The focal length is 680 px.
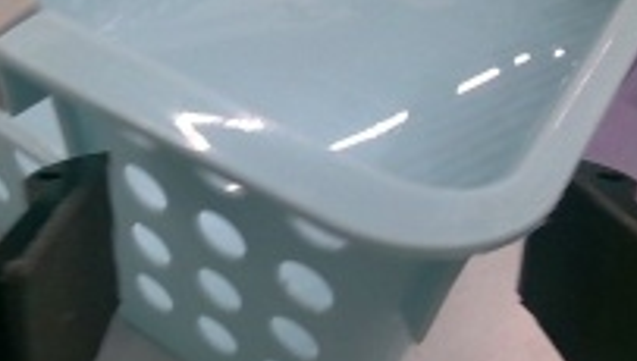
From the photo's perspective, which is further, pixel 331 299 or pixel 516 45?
pixel 516 45

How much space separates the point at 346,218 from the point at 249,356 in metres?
0.055

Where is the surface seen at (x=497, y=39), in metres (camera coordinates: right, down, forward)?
(0.066, -0.053, 0.264)

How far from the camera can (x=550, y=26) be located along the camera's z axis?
27.4 centimetres

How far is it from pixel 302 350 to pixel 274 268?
0.65 inches

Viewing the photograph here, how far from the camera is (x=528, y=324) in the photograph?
0.171 m

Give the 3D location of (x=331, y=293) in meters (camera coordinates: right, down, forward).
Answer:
(0.001, 0.015, 0.090)

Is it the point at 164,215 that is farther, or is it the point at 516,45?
the point at 516,45

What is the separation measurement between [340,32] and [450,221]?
188 mm

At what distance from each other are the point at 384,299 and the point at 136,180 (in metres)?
0.039

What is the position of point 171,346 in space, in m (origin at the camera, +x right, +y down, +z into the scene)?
(-0.033, 0.037, 0.147)

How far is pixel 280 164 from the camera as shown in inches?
3.00

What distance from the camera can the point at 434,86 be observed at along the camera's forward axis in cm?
23.9

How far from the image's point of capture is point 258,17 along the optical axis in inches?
9.94

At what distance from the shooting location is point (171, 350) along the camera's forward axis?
0.484ft

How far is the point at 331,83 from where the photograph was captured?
9.12 inches

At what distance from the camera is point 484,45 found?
0.852 feet

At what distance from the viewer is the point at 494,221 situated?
0.246ft

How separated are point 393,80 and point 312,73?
28 mm
